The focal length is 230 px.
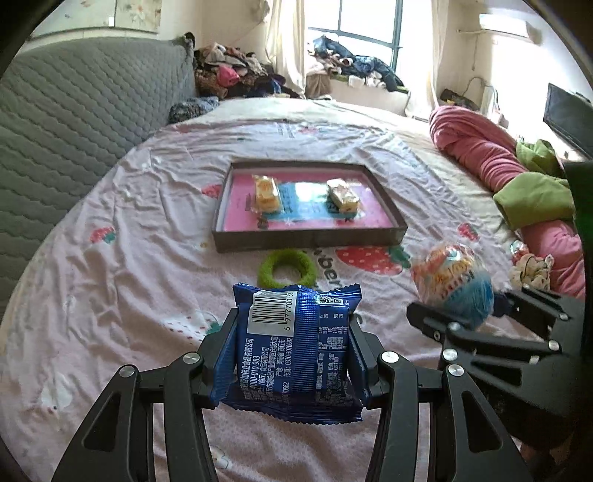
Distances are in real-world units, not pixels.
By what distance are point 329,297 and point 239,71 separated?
6.397 ft

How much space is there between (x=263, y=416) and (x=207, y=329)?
110 millimetres

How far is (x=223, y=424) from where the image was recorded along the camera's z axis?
157 mm

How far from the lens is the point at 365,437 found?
0.484 ft

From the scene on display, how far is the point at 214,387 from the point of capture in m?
0.067

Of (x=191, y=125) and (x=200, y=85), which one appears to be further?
(x=200, y=85)

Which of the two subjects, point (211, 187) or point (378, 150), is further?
point (378, 150)

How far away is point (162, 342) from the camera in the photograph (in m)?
0.204

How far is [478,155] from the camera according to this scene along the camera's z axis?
1.896ft

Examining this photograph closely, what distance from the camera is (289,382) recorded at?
0.285ft

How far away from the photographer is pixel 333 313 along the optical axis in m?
0.101

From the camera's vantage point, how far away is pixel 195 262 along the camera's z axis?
294 millimetres

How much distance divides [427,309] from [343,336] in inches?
2.73

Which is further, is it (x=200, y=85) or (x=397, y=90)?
(x=397, y=90)

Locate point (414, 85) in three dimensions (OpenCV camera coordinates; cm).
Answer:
(155.2, -215.7, 202.0)

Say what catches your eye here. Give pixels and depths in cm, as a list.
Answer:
- bedsheet [122,259]: 27.6 cm

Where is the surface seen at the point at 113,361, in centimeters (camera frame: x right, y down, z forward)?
(-20.0, 12.0, 17.6)

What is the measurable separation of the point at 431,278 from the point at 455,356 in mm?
66
